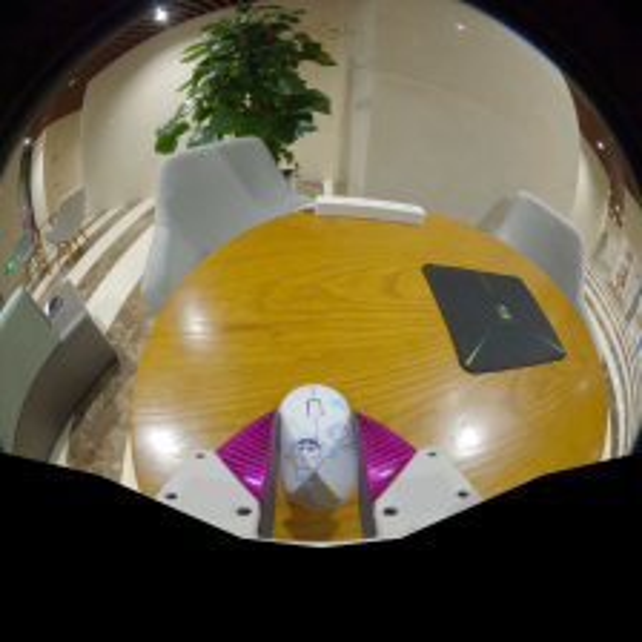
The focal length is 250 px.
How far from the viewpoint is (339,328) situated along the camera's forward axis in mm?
279

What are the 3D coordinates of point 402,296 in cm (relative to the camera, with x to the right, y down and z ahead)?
(10.7, -3.1, 31.9)

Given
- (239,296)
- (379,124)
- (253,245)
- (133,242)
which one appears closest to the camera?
(239,296)

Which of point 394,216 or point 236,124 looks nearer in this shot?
point 394,216

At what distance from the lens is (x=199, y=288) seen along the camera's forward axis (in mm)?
316

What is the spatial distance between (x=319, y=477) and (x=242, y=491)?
0.177ft

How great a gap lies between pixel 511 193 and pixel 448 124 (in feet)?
1.586

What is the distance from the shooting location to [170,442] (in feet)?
0.574

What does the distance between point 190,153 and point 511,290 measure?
110.5 cm

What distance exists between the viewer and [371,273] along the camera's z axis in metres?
0.350

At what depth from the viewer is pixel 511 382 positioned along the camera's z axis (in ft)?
0.749

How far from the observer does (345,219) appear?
47.5cm

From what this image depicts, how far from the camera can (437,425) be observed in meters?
0.201

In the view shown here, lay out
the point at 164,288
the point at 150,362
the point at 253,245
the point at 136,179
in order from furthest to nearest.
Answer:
1. the point at 136,179
2. the point at 164,288
3. the point at 253,245
4. the point at 150,362

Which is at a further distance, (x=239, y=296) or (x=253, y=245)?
(x=253, y=245)

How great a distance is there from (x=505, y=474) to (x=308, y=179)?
3581 mm

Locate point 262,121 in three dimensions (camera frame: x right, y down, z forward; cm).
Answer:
(-32.1, -107.6, 100.7)

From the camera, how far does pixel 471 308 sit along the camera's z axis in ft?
1.016

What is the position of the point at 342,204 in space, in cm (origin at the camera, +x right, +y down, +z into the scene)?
(4.2, -23.3, 47.0)

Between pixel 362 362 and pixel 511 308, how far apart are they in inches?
11.04

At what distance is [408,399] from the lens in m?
0.221

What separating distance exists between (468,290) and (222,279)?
1.199 ft
